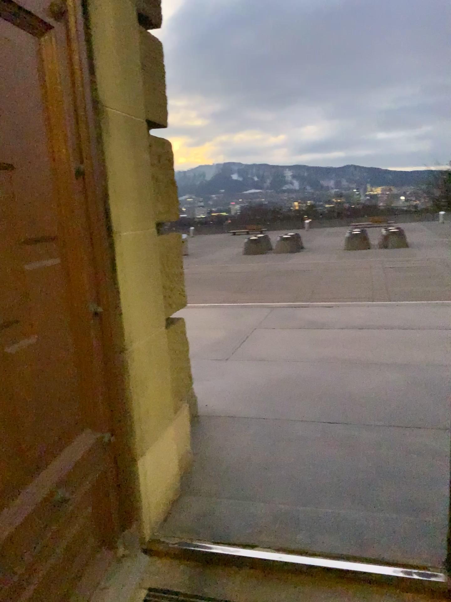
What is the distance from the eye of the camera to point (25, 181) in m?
1.50

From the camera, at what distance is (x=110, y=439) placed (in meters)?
2.00

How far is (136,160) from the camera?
228 cm

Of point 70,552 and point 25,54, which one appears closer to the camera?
point 25,54

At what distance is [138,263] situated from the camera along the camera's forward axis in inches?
91.0

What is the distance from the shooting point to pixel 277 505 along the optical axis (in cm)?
256

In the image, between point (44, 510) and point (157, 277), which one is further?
point (157, 277)

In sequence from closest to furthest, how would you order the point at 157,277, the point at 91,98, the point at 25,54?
the point at 25,54, the point at 91,98, the point at 157,277

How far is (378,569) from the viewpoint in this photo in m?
2.09

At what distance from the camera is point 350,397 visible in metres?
3.93

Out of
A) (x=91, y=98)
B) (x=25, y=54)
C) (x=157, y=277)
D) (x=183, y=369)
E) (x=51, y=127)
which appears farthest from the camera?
(x=183, y=369)

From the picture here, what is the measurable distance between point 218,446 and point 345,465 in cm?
83

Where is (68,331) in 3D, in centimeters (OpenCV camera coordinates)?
(-54, 13, 172)

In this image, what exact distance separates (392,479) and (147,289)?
5.54ft

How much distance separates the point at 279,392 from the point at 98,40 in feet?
9.76

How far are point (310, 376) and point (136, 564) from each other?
262cm

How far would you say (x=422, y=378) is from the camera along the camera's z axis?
4.23 metres

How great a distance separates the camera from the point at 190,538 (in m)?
2.33

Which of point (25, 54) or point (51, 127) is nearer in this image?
point (25, 54)

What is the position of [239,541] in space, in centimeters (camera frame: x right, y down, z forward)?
(7, 114, 230)

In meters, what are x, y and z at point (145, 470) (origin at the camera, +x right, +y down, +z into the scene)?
(-0.37, 0.82, 2.33)

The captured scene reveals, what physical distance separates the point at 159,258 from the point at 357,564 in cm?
166

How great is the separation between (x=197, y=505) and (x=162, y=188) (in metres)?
1.67
